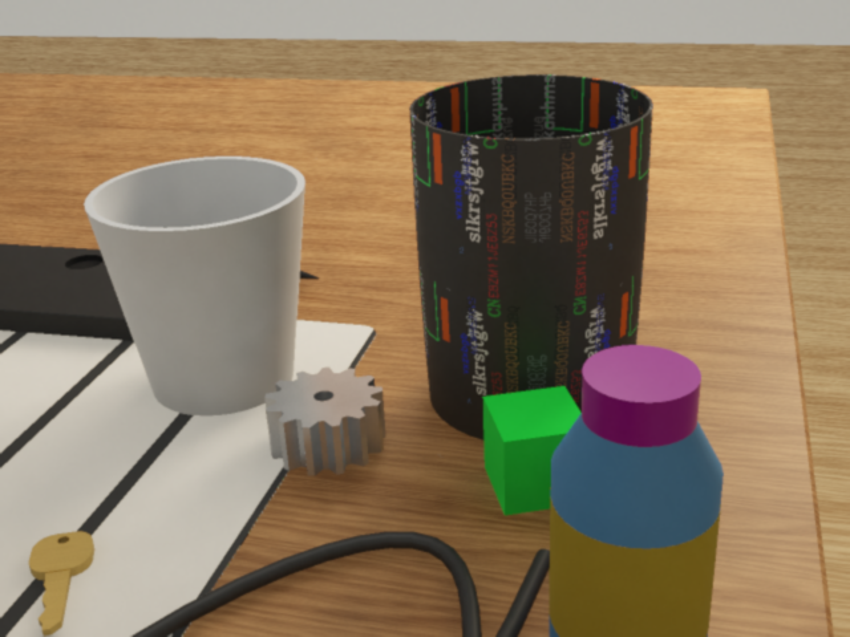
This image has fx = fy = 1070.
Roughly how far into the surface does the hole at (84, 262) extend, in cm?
0.4 centimeters

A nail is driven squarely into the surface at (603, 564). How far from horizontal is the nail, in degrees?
0°

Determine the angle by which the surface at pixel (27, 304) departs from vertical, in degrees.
89°

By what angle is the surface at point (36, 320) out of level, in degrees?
89°

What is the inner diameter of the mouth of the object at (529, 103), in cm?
8.8 centimeters

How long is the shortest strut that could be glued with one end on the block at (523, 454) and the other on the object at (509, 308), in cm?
0.7 centimeters

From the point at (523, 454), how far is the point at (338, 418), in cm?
7.4 centimeters

